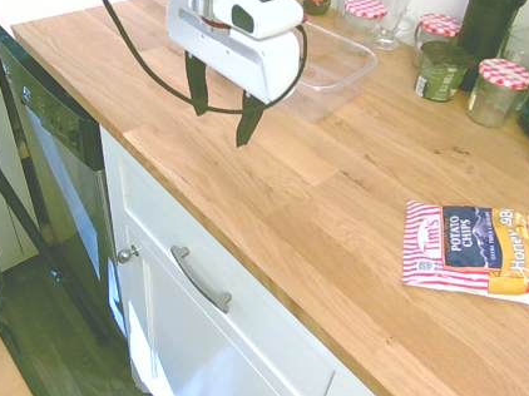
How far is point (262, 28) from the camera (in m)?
0.48
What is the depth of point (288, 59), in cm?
51.5
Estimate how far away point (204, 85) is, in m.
0.65
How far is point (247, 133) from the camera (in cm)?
61.2
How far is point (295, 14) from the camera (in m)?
0.50
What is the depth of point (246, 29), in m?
0.49
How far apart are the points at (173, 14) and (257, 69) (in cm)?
15.1
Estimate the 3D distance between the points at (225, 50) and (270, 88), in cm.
7.8
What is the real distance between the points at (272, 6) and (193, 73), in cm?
17.7
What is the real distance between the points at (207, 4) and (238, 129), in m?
0.17
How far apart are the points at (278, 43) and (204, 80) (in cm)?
17.1
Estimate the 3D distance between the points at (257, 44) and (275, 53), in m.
0.02
